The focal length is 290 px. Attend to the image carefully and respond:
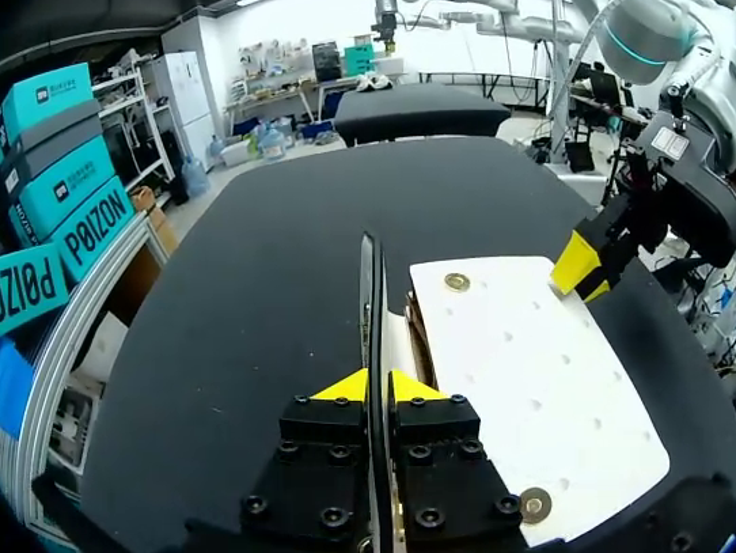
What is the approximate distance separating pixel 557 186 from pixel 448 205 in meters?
0.220

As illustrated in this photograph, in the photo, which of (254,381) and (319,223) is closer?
(254,381)

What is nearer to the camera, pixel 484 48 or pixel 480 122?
pixel 480 122

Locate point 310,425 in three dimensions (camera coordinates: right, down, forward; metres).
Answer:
(-0.017, 0.044, 0.076)

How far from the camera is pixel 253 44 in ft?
11.271

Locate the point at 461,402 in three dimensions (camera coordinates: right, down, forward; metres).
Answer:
(0.029, 0.040, 0.082)

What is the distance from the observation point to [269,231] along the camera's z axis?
16.09 inches

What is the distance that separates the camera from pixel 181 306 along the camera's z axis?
0.314 m

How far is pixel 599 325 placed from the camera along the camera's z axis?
20.6cm

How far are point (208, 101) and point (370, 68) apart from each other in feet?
8.685

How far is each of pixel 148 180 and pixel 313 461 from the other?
390.5cm

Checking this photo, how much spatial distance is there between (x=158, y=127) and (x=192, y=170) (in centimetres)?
87.1

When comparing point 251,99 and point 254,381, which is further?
point 251,99

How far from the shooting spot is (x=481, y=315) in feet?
0.547

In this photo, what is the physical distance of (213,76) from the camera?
3.340 meters

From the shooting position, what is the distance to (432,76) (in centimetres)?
398.0

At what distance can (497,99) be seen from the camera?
4192 mm
